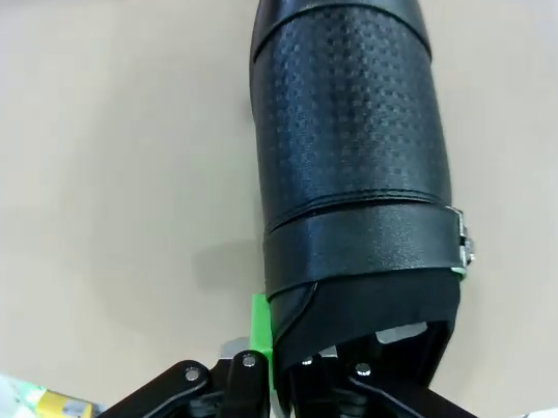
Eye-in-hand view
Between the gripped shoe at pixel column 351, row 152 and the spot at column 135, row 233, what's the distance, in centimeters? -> ~18.1cm
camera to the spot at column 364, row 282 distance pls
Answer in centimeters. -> ~10.2cm
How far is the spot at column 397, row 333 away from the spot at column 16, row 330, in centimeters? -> ~30.6cm
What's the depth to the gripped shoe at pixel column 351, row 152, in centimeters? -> ~11.0cm
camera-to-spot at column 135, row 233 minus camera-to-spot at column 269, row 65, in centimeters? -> ~11.7cm
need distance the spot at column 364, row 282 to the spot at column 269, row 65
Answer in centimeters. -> ~7.9cm
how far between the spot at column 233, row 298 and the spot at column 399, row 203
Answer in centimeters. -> ~17.4cm
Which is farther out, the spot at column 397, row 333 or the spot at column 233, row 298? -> The spot at column 233, row 298
